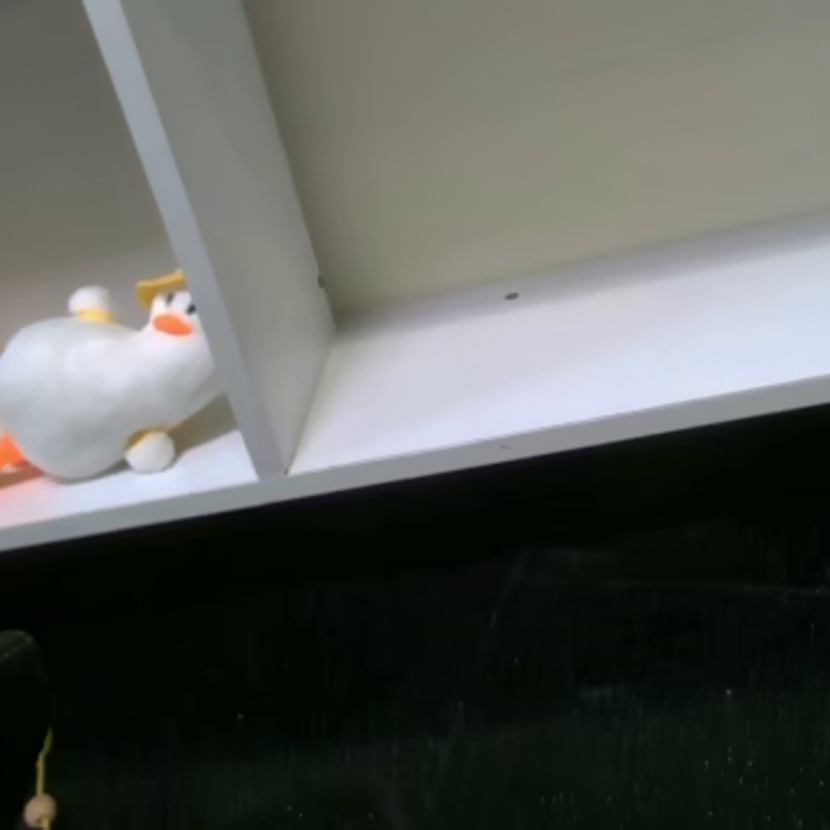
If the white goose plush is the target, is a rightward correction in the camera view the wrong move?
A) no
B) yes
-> B
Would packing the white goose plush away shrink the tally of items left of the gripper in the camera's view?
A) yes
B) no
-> A
